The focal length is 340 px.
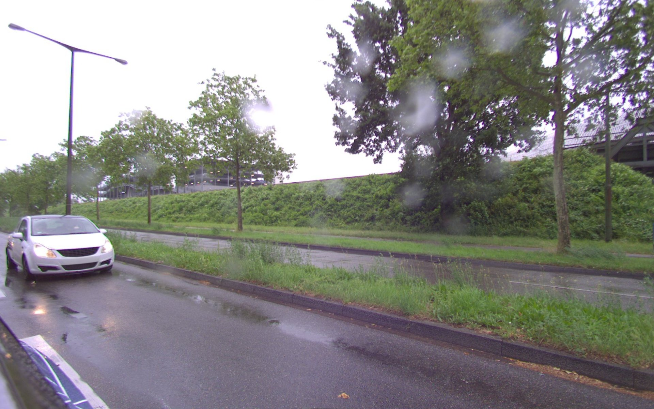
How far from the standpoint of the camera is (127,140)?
30.9m

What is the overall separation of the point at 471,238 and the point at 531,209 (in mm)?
6517

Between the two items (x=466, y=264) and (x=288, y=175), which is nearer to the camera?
(x=466, y=264)

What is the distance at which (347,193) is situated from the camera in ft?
122

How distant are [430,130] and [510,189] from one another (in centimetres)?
739

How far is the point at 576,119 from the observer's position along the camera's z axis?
13.0 metres

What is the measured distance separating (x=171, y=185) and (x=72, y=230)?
1069 inches

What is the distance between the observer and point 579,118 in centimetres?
1284

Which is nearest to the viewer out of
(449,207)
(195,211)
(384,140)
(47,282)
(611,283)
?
(47,282)

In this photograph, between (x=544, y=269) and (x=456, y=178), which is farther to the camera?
(x=456, y=178)

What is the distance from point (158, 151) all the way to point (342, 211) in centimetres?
1813

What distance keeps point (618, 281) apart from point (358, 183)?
2940 cm

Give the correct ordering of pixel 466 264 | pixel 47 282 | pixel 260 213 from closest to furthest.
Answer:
pixel 47 282, pixel 466 264, pixel 260 213

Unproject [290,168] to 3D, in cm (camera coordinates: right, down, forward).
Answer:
(-233, -251, 2525)

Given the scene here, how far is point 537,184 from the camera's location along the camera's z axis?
24.3m

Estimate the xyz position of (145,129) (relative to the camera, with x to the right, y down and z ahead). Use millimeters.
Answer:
(-16683, -6778, 32205)

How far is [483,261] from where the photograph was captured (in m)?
11.0

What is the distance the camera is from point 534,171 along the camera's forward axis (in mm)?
25313

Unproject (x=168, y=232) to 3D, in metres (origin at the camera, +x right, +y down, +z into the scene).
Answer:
(-11.82, 2.20, 26.09)

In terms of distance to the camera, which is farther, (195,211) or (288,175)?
(195,211)

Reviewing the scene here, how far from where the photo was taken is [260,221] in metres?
38.8

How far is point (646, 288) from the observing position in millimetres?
8775

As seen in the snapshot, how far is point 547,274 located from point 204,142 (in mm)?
21565
